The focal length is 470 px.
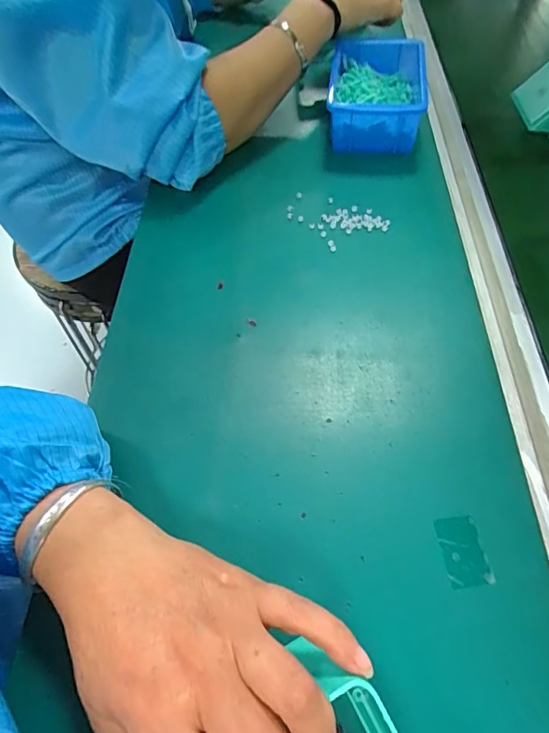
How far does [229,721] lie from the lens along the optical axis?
0.588 ft

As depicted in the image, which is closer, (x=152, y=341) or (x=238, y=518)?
(x=238, y=518)

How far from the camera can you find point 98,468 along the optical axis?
0.285m

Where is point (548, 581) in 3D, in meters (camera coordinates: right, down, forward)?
(0.156, 0.122, 0.267)

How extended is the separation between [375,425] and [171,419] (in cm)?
14.7

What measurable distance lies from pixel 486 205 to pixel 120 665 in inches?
18.42

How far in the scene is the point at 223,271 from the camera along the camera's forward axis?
41.7 centimetres

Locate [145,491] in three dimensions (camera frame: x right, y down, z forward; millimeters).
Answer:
(-86, 83, 311)

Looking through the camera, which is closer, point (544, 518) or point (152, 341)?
point (544, 518)

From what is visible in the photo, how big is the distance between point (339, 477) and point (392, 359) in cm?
10.2

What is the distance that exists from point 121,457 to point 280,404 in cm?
11.6

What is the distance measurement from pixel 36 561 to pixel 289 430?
0.550 feet

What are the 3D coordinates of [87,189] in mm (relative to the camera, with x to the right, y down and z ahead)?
(-237, -224, 597)

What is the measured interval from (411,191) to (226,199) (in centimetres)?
18.8

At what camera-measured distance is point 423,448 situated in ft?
1.036

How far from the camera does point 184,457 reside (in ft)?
1.068

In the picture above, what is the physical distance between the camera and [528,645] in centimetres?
25.1

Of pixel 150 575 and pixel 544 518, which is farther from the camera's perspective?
pixel 544 518

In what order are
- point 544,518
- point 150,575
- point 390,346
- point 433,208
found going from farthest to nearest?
point 433,208 → point 390,346 → point 544,518 → point 150,575

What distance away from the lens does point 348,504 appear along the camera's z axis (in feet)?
0.972

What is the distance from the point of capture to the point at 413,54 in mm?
540

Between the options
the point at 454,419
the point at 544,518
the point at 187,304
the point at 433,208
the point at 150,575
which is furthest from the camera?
the point at 433,208

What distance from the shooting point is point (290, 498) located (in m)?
0.301
